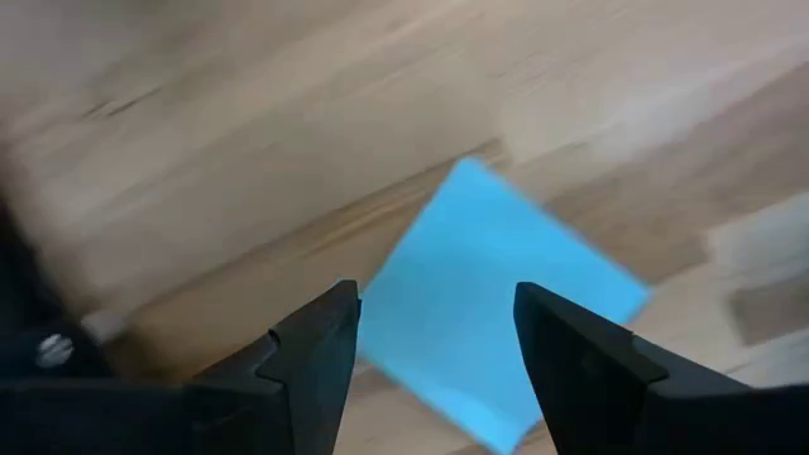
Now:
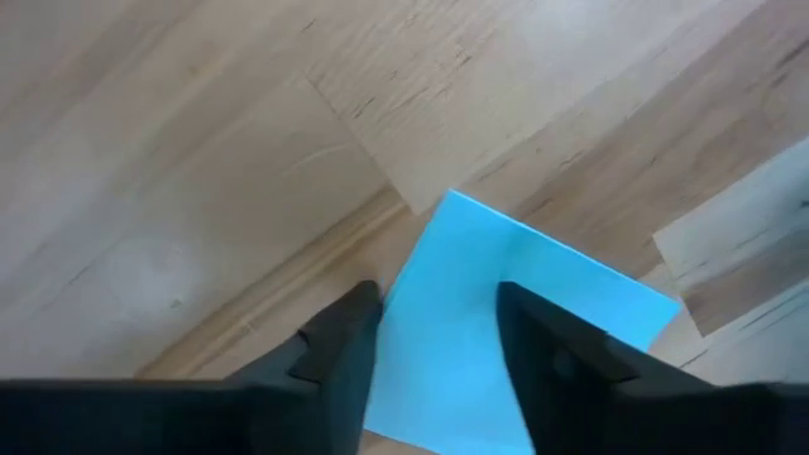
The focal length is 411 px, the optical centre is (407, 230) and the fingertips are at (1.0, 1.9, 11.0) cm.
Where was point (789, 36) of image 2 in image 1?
out of view
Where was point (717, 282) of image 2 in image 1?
[763, 291]
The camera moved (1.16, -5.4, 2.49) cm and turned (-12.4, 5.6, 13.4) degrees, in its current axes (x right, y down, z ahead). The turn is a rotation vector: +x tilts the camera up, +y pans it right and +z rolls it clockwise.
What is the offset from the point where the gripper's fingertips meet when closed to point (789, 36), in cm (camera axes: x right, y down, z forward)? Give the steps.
In image 1: out of view, so can't triangulate
Estimated depth ≈ 10.1 cm
Right of the camera = (x - centre x) × depth / focal length = (789 - 407) × 10.1 / 411 = 9.4 cm
Down from the camera = (y - centre y) × depth / focal length = (36 - 230) × 10.1 / 411 = -4.8 cm
From the fingertips = (right, down, depth) - fingertips = (9.4, -4.8, 10.1) - (1.0, 1.9, 11.0) = (8.4, -6.7, -0.9) cm
Is that point where the fingertips would close? no
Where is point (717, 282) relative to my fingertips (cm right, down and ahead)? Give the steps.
In image 1: (763, 291)
Lens distortion: small
With the camera's turn undone = (763, 291) rotated by (12.4, -5.6, -13.4) degrees = (696, 127)
Parallax in y = 127 - 282 = -155 px
Pixels from centre = 127 - 230 = -103 px
Depth = (focal length × move down - pixels from centre × move ahead) / parallax = (411 × (-5.4) - (-103) × 2.49) / (-155) = (-2219.4 - (-256.47)) / (-155) = -1962.93 / (-155) = 12.7 cm
Right of the camera ≈ 9.8 cm
Down from the camera ≈ 1.6 cm
From the fingertips = (right, down, depth) - fingertips = (9.8, 1.6, 12.7) - (1.0, 1.9, 11.0) = (8.8, -0.3, 1.7) cm
Is that point where the fingertips would close? no
